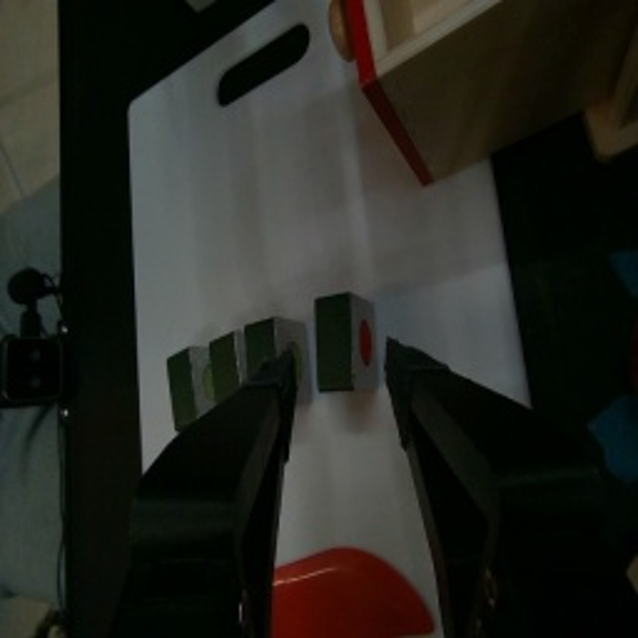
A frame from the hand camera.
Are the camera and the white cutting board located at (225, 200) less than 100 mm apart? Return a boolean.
False

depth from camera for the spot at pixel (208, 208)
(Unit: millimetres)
279 mm.

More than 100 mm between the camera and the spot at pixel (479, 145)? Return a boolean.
True

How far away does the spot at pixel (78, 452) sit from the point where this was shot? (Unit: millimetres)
315 mm.

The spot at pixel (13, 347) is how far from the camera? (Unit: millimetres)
299 mm.

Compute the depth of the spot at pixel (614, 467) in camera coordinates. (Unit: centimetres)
17.4 cm.

